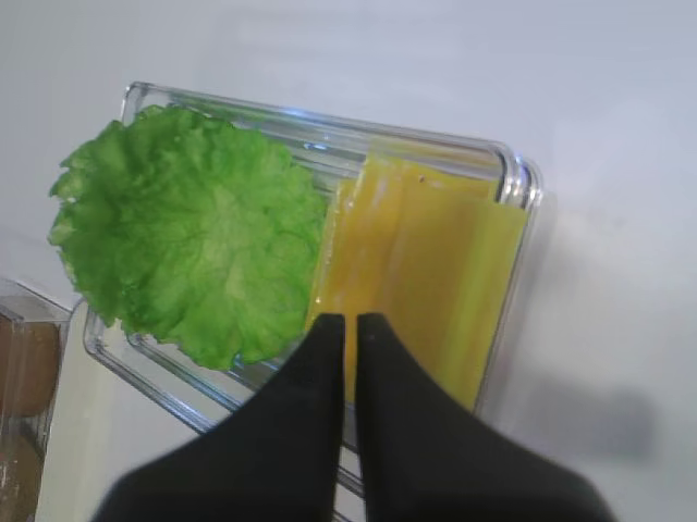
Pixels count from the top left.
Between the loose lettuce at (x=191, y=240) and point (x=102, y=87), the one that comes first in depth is the loose lettuce at (x=191, y=240).
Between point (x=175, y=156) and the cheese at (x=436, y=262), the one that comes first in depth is the cheese at (x=436, y=262).
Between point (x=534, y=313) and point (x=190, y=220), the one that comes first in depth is point (x=534, y=313).
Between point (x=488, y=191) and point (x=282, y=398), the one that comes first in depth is point (x=282, y=398).
